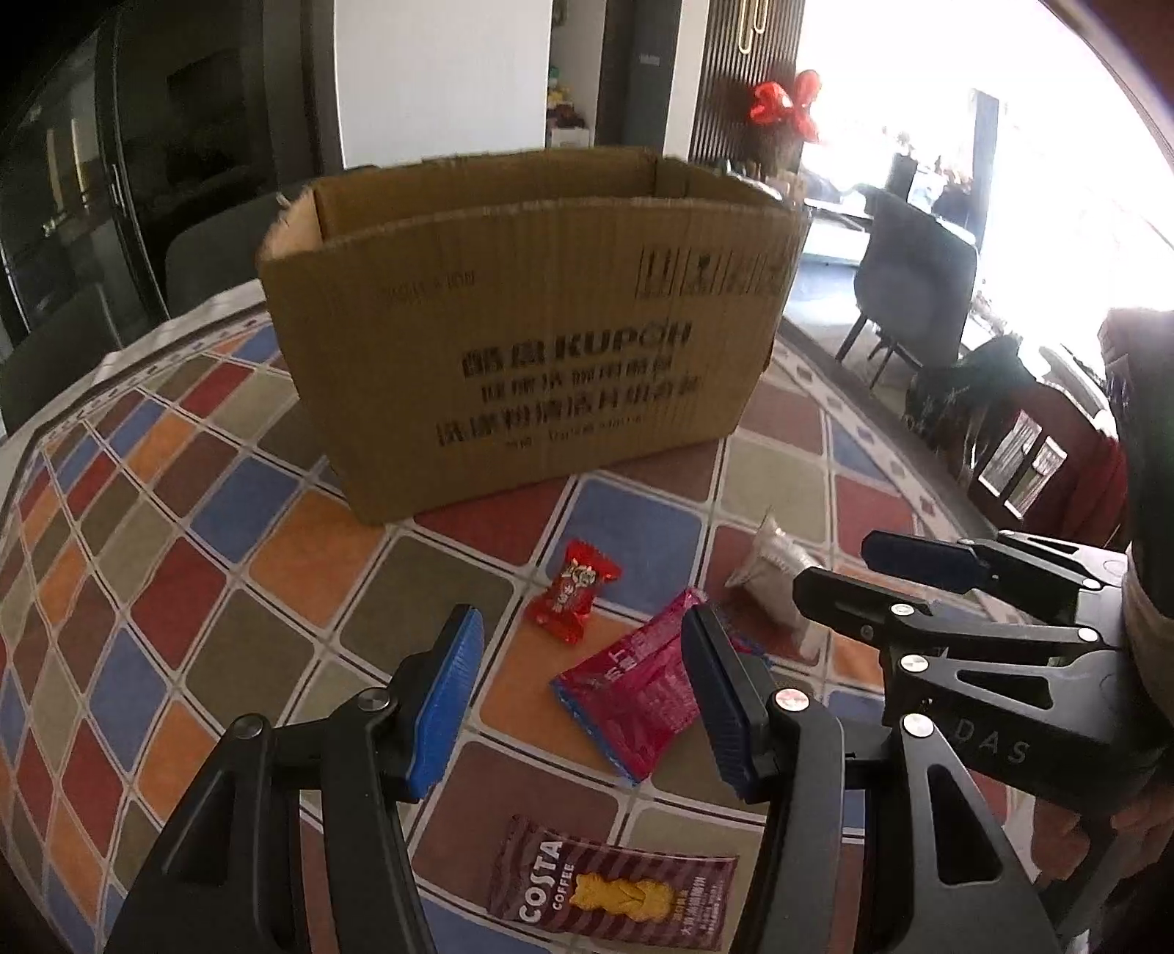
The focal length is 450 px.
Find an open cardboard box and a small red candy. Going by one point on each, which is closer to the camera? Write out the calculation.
Open cardboard box: at (529, 323), depth ≈ 15.9 cm
Small red candy: at (577, 591), depth ≈ 19.2 cm
Compare the depths: 15.9 < 19.2
Closer: open cardboard box
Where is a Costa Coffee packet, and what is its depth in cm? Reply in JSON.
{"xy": [616, 881], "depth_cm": 12.2}
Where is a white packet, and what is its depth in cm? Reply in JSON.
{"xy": [771, 587], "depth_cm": 19.0}
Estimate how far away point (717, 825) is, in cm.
14.3
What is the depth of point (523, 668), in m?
0.18
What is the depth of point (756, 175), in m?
1.91
